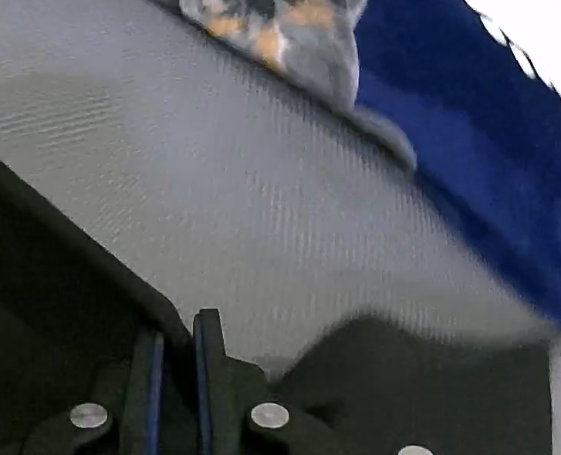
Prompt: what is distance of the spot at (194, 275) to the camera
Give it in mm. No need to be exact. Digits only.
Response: 266

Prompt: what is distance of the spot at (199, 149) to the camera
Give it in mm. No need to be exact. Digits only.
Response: 307

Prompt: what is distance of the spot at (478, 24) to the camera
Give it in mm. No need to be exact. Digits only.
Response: 312

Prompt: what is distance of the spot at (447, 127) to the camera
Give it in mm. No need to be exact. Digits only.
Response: 322

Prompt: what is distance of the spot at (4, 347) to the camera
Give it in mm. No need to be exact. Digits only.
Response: 160

